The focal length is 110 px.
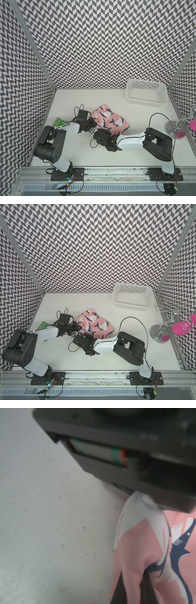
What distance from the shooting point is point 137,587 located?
63mm

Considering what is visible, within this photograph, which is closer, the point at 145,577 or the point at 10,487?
the point at 145,577

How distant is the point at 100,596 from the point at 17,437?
156 millimetres

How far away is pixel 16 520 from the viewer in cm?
10.3

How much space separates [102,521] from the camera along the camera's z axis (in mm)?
120

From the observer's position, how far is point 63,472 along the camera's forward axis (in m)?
0.121

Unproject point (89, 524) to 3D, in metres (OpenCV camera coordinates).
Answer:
(-0.007, 0.018, 0.116)

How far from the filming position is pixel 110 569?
0.365 ft

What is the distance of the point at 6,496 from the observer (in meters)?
0.105

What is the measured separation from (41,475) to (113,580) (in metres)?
0.118

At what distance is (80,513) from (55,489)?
1.23 inches

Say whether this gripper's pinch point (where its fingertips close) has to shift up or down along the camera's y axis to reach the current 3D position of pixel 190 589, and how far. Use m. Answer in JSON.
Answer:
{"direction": "down", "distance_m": 0.037}

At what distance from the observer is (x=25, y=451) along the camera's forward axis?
11.6cm

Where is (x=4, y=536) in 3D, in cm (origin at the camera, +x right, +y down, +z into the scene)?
(-6.9, 2.2, 10.0)

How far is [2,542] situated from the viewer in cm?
9.9

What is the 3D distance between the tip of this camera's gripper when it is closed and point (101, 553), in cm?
3.1

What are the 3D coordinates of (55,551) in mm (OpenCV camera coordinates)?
(-36, 37, 105)

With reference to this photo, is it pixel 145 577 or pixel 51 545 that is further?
pixel 51 545

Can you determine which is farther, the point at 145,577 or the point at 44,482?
the point at 44,482

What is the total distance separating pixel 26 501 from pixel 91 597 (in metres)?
0.097

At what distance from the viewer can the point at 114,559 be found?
0.374ft

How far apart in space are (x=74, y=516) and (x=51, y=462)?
2.15 inches

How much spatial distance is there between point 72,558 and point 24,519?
0.050 meters

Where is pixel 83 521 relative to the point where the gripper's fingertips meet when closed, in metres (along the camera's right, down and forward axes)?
(-0.038, -0.038, 0.025)

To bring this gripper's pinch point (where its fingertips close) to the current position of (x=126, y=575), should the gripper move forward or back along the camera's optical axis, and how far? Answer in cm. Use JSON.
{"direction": "back", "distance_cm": 2.3}
